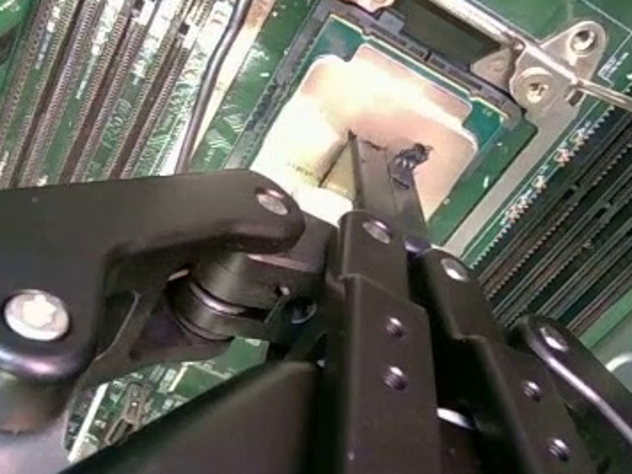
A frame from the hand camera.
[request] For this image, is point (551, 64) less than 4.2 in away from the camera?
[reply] Nope.
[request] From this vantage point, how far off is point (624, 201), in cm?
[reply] 17
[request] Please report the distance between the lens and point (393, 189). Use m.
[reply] 0.14
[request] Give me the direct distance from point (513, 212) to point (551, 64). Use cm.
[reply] 4
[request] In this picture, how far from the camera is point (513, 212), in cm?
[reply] 17
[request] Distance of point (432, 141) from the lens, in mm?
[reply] 154
